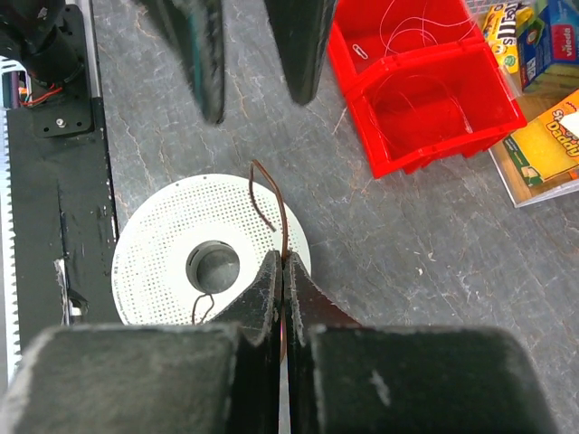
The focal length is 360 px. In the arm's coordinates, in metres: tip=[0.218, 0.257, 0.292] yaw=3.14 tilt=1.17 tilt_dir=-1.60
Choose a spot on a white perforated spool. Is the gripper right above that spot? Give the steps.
White perforated spool: at (197, 210)
Spot straight below the gripper: (267, 299)
Gap right in the picture ≈ -0.074 m
Gap up in the picture ≈ 0.088 m
Picture right, in the arm's axes = (cos(yaw), sin(yaw)) = (cos(3.14), sin(3.14)) = (-1.000, 0.002)
Picture up, in the arm's axes = (-sin(yaw), cos(yaw)) = (-0.002, -1.000)
Move = gap right · picture right + gap up · picture up = -0.074 · (-1.000, 0.002) + 0.088 · (-0.002, -1.000) = (0.074, -0.088) m
Goal = tip + move = (0.218, 0.257) + (0.074, -0.088) = (0.292, 0.169) m
Length of the move = √(0.074² + (-0.088)²) = 0.115 m
Lined up (within 0.02 m)? 0.115 ≥ 0.02, so no
